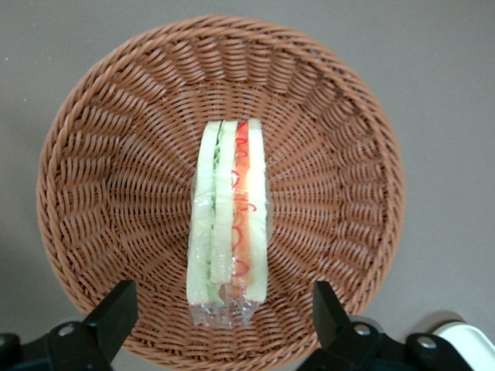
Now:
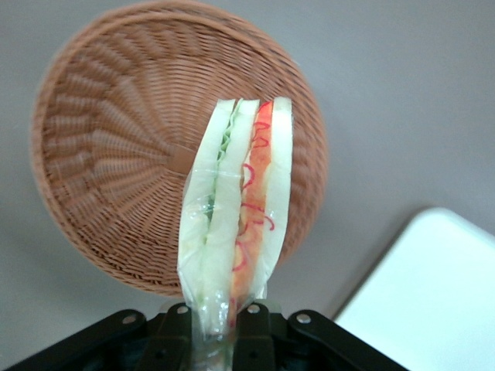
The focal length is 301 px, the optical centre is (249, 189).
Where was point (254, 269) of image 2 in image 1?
moved
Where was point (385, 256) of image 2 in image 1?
hidden
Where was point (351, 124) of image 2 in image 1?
[407, 213]
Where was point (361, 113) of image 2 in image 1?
[420, 204]
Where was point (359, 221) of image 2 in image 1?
[386, 316]
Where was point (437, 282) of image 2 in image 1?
out of view
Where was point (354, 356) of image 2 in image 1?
on the gripper
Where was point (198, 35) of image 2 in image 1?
[298, 75]
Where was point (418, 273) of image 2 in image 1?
out of view
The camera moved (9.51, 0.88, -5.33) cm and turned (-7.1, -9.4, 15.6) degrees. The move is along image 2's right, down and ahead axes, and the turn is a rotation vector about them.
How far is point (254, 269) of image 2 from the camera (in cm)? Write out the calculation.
Same point in image 1: it moved, so can't triangulate
Depth ≈ 12.6 cm
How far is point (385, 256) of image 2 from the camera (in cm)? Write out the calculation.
Same point in image 1: hidden, so can't triangulate
Depth ≈ 36.4 cm
